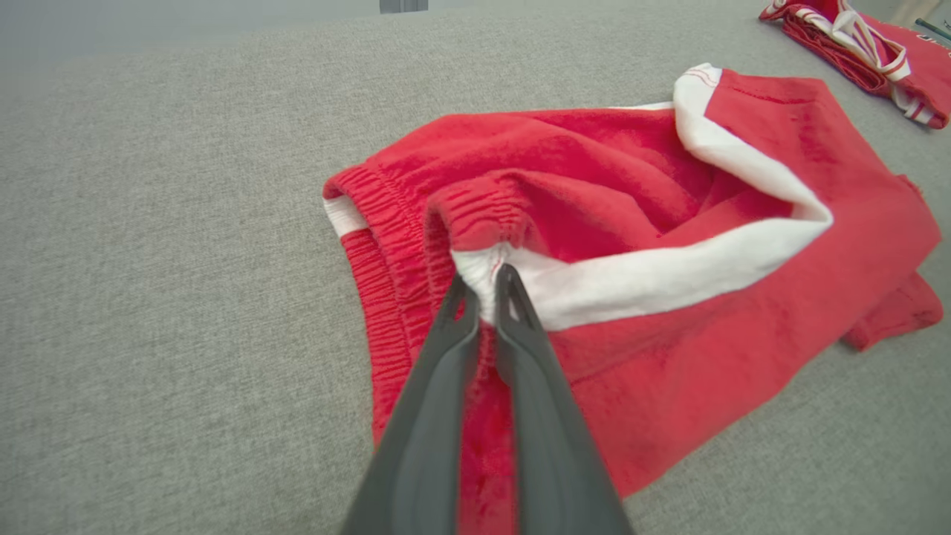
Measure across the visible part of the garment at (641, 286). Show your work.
Actual size ≈ 15.9 cm
Edge pixels: (586, 109), (693, 449)
Size in pixels = √((693 − 586)² + (449 − 109)²) = 356 px
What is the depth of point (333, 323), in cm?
14.1
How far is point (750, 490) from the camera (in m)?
0.13
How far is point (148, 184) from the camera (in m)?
0.17
